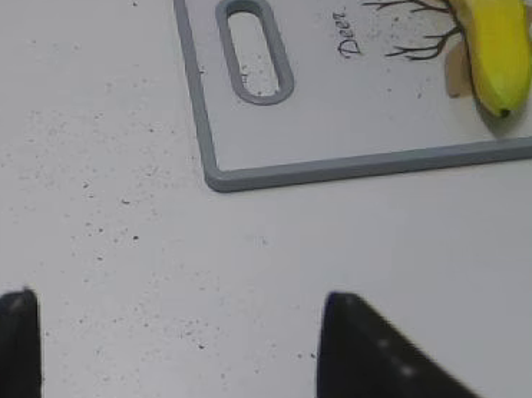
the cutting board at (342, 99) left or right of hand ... Right
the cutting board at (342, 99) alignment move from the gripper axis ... Right by 10.6 centimetres / down by 4.8 centimetres
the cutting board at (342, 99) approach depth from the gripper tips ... 32.8 centimetres
